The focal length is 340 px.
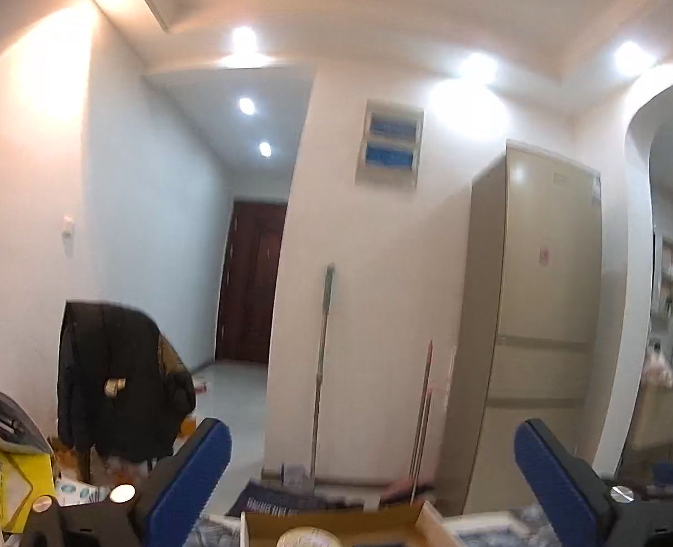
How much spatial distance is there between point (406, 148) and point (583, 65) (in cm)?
118.2

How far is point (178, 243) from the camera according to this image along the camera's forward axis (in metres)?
3.062

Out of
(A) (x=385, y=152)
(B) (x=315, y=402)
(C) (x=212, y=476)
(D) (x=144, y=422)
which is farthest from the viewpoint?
(A) (x=385, y=152)

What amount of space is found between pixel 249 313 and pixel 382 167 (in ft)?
10.134

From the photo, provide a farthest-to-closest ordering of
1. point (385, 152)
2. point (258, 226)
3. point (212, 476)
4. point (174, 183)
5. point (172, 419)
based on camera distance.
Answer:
point (258, 226), point (174, 183), point (385, 152), point (172, 419), point (212, 476)

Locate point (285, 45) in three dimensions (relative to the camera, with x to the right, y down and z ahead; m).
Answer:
(-0.347, -1.399, 1.739)

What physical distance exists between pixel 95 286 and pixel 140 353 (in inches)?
40.16

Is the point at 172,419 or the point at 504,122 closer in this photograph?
the point at 172,419

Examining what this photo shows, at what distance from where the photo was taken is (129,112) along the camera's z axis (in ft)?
6.076

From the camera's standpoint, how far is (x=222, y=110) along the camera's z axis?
257.9cm

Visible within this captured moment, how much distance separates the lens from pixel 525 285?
1.190 metres

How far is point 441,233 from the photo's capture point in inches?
67.30

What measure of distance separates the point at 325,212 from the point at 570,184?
3.883ft

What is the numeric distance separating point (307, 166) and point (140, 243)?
60.52 inches

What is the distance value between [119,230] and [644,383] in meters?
3.403

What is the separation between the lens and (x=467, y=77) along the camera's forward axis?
69.66 inches

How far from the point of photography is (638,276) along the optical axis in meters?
1.246

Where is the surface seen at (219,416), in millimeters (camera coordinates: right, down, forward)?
(-962, 1106, 2459)

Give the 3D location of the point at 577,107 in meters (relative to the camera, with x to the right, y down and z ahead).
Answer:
(1.506, -1.172, 1.638)

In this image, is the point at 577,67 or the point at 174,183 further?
the point at 174,183

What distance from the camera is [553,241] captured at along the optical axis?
1195 millimetres

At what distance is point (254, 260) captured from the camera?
4368 mm

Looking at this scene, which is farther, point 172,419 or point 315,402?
point 315,402
